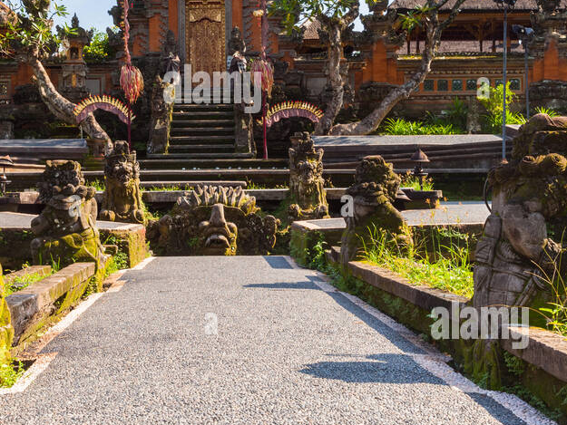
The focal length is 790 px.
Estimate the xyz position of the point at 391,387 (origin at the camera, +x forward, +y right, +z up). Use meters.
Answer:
(4.43, 0.57, -0.93)

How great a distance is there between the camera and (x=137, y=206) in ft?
37.7

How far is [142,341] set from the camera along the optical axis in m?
5.57

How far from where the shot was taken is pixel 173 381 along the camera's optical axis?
176 inches

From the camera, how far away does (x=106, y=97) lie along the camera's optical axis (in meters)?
20.5

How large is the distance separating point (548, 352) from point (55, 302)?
3912 millimetres

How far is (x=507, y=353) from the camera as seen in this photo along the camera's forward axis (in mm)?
4474

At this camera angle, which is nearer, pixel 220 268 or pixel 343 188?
pixel 220 268

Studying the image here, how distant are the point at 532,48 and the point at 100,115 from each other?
12.7 metres

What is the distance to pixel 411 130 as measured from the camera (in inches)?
832

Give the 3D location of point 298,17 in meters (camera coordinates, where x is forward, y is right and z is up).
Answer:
(19.79, 0.37, 4.96)

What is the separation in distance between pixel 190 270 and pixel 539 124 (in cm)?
570

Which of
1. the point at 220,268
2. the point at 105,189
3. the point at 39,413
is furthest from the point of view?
the point at 105,189

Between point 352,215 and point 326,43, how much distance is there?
1641 cm

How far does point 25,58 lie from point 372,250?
1365cm

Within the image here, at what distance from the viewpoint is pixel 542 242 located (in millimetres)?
4409

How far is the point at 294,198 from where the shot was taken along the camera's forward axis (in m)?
12.9

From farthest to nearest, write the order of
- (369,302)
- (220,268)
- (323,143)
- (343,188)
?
(323,143) > (343,188) > (220,268) > (369,302)

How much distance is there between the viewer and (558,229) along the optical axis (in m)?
4.54

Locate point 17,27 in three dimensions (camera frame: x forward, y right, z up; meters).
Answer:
(18.36, -6.46, 4.48)

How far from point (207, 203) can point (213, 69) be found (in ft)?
41.2

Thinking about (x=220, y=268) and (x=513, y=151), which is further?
(x=220, y=268)

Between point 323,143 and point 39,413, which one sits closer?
point 39,413
